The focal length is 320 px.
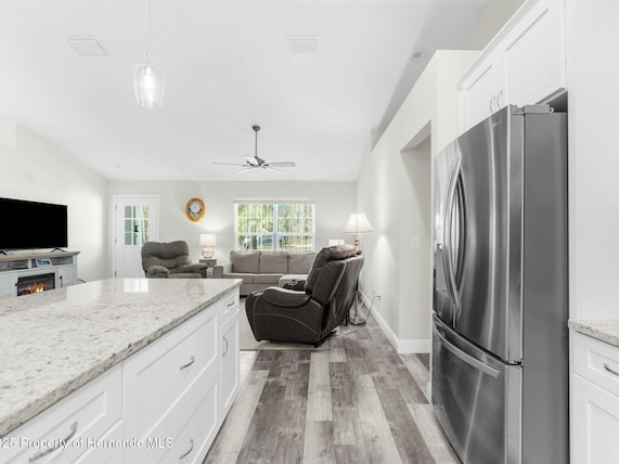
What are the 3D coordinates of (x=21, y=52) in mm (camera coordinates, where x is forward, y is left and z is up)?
(3807, 3259, 2033)

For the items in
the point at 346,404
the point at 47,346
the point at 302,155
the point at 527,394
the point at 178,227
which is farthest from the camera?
the point at 178,227

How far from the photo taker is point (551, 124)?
49.5 inches

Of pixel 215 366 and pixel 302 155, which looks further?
pixel 302 155

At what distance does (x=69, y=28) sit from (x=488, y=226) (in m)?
4.39

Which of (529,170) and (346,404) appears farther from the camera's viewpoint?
(346,404)

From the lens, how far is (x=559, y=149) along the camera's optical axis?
126cm

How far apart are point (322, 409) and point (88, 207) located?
680cm

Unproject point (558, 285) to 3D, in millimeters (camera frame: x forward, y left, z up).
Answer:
(1242, -992, -213)

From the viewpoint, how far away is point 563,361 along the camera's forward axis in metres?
1.23

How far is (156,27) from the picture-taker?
337 centimetres

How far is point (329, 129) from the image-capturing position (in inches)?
206

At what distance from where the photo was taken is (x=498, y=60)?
1.67 metres

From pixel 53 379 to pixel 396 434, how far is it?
177 cm

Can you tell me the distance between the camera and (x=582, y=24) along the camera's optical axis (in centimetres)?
118

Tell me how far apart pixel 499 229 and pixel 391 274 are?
2.28 meters

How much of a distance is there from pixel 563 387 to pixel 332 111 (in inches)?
166

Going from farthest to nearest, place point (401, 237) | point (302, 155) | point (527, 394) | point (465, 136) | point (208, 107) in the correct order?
point (302, 155)
point (208, 107)
point (401, 237)
point (465, 136)
point (527, 394)

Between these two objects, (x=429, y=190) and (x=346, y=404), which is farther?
(x=429, y=190)

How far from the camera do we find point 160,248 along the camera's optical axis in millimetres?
6133

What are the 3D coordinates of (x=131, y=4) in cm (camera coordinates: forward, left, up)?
(313, 167, 214)

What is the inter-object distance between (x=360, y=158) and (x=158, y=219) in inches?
184

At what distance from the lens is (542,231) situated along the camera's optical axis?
1.25m
